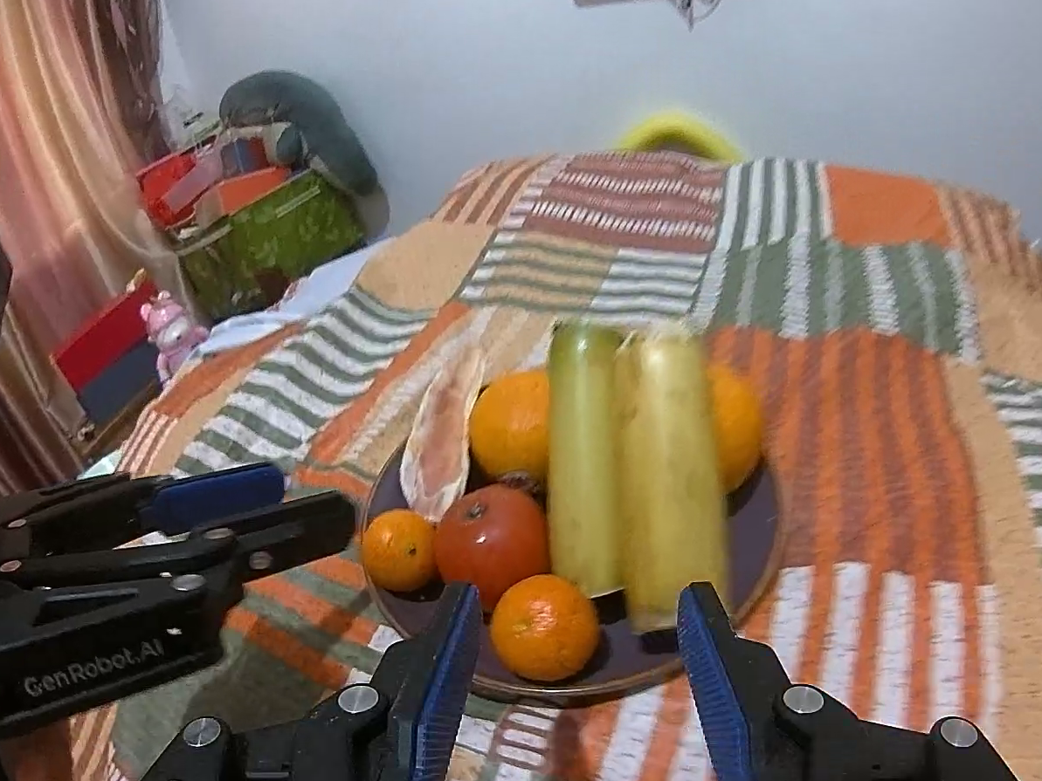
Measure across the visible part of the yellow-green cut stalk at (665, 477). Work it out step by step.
Physical span ≈ 3.4 cm
Edge pixels: (620, 480), (719, 475)
Span in the image = sqrt((719 - 620)^2 + (480 - 475)^2) = 99 px
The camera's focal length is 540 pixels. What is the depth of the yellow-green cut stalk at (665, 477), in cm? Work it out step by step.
Distance from the camera = focal length * physical span / span in the image = 540 * 3.4 / 99 = 18.5 cm
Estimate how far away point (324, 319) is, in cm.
39.4
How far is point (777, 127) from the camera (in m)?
0.987
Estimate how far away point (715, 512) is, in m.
0.178
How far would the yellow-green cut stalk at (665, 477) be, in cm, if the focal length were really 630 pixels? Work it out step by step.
Distance from the camera = focal length * physical span / span in the image = 630 * 3.4 / 99 = 21.6 cm
